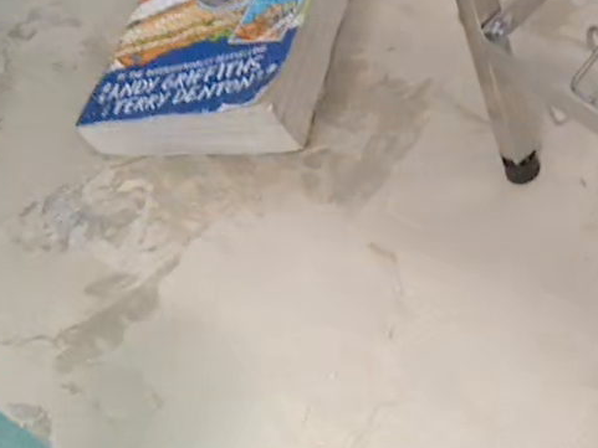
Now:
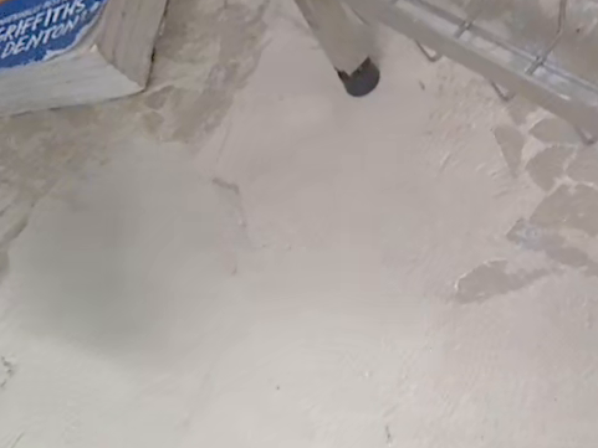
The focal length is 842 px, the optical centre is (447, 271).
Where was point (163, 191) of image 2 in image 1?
[319, 249]
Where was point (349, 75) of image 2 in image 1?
[515, 163]
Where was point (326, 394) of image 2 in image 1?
out of view
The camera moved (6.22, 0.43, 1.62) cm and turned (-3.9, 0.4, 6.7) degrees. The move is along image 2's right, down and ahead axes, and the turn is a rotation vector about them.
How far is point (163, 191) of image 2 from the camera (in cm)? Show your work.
Match in image 1: (319, 249)
Lens distortion: small
Without the rotation = (319, 249) rotated by (3.9, -0.4, -6.7) degrees = (307, 207)
Disparity in x = 307 − 163 = 144 px
Pixels from centre = 307 − 447 = -140 px
Depth = (focal length × move right − pixels from centre × move ahead) ÷ disparity = (842 × 6.22 − (-140) × 1.62) ÷ 144 = (5237.24 − (-226.8)) ÷ 144 = 5464.04 ÷ 144 = 37.9 cm
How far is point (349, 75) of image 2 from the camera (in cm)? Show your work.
Match in image 1: (515, 163)
Lens distortion: small, but non-square pixels can throw off triangulation
Depth by eye ≈ 35.5 cm
